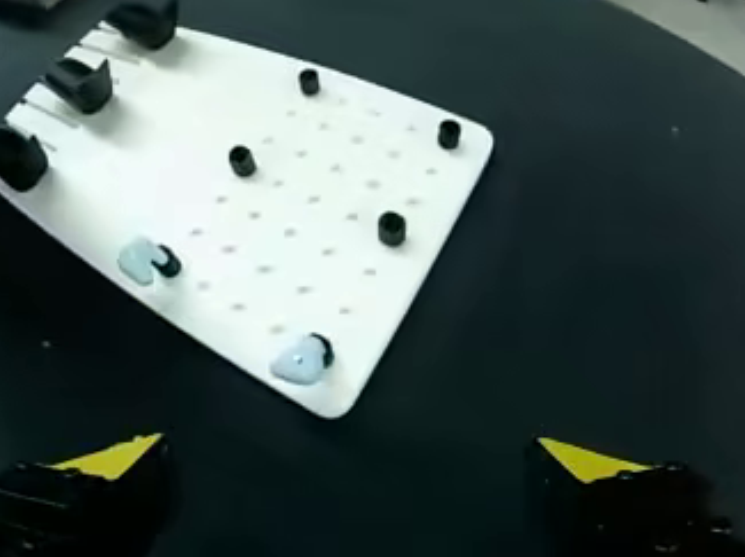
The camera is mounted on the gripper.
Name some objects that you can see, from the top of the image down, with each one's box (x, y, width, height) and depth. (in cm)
1. light blue plastic part: [117, 236, 50, 51]; 17.5 cm
2. light blue plastic part: [270, 335, 60, 50]; 15.3 cm

